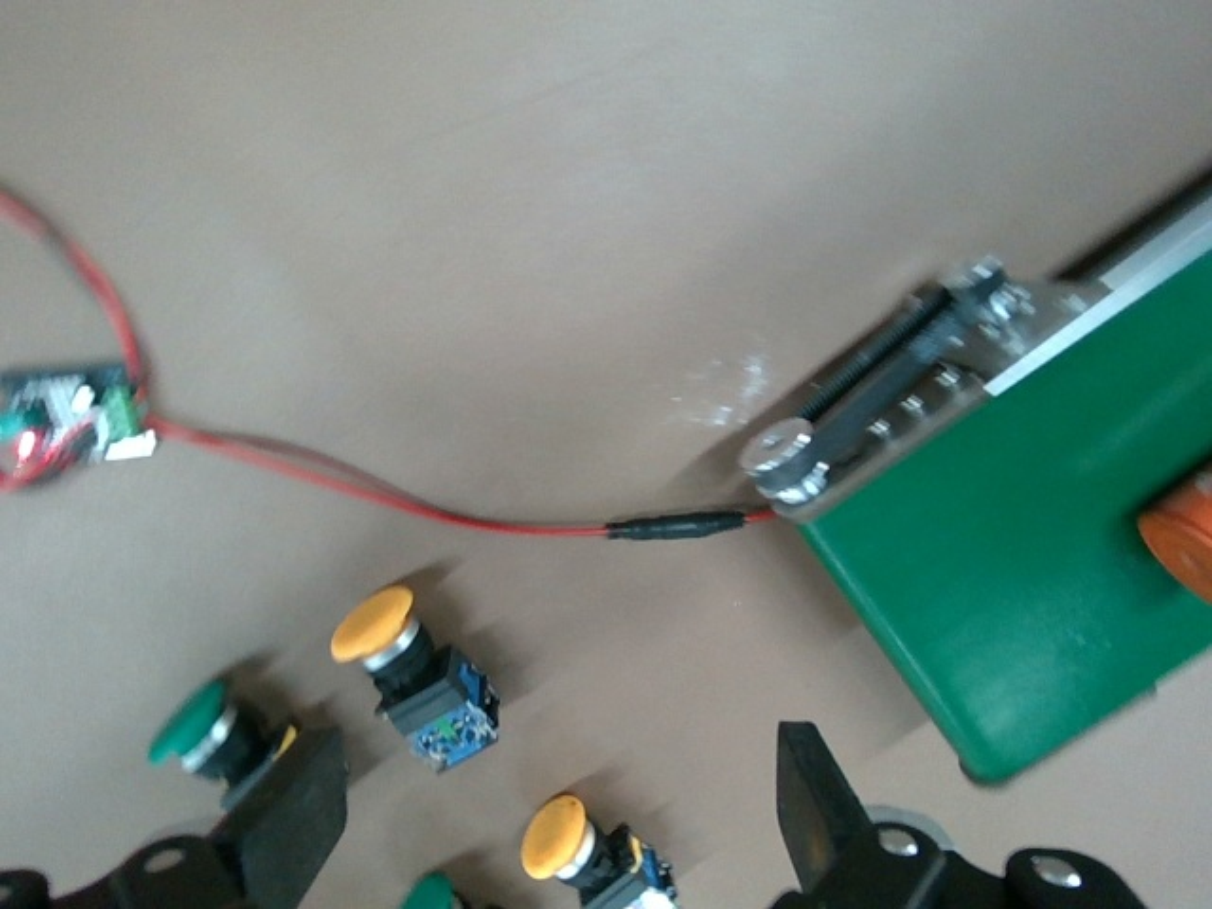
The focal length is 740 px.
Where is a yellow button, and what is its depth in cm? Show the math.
Pixel: (375, 623)
Edge pixels: (334, 658), (411, 594)
Apparent size = √((411 − 334)² + (658 − 594)²) = 100 px
Actual size ≈ 4.0 cm
Distance = focal length × actual size / apparent size = 740 × 4.0 / 100 = 29.6 cm
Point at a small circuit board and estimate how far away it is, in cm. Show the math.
Pixel: (78, 415)
Edge pixels: (73, 367), (80, 462)
Apparent size = √((80 − 73)² + (462 − 367)²) = 95 px
Actual size ≈ 3.7 cm
Distance = focal length × actual size / apparent size = 740 × 3.7 / 95 = 28.8 cm
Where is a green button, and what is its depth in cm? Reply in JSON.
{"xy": [186, 728], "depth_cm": 30.2}
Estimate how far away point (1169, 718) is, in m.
0.386
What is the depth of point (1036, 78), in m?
0.289
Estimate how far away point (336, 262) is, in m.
0.283
